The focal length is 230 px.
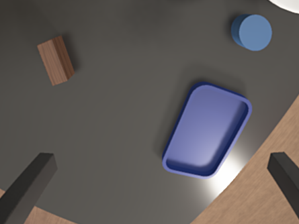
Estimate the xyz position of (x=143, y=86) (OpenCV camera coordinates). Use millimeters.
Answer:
(-9, -36, 324)

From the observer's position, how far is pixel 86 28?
0.29 metres

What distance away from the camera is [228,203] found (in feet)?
5.30

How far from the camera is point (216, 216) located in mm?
1682

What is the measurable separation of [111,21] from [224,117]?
21.8 cm

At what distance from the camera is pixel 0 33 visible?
0.28 m

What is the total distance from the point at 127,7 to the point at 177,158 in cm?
24.6

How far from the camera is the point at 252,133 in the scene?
0.36 metres

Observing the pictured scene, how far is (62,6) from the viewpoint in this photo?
27.3 cm

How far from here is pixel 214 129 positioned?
0.35 m

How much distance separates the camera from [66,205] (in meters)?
0.43

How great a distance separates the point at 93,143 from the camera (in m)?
0.36

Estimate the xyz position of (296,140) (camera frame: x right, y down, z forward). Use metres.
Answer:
(1.025, 0.201, 1.377)

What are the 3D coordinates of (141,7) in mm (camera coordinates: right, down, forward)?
(-11, -135, 277)
